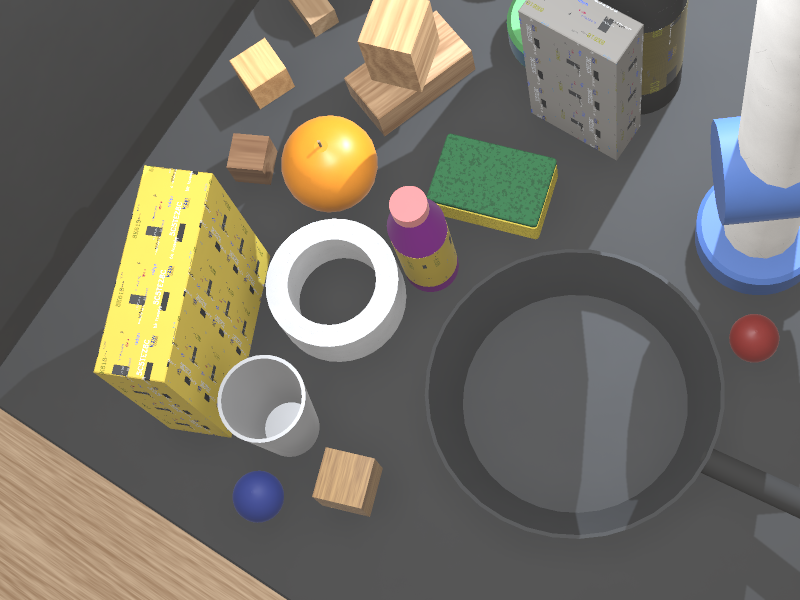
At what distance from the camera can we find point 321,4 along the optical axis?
1.310 meters

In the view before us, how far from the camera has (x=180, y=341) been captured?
1.064m

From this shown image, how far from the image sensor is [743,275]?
1.163 m

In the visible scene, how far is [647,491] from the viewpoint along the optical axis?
3.761 ft

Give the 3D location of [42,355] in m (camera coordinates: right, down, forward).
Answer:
(-0.319, 0.050, 1.270)

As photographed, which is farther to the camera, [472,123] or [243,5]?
[243,5]

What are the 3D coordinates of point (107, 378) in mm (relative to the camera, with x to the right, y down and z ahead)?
(-219, 59, 1065)

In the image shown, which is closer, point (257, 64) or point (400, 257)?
point (400, 257)

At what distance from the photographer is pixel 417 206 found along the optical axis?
110.0cm

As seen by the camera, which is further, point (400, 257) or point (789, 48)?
point (400, 257)

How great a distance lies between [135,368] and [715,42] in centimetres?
59.5

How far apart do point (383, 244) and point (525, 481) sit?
0.758 feet

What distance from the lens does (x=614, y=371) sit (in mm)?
1186

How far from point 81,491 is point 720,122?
1188mm

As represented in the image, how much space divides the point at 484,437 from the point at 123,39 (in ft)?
2.242

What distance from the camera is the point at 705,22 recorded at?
1.275m

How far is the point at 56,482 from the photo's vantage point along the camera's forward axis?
6.416ft
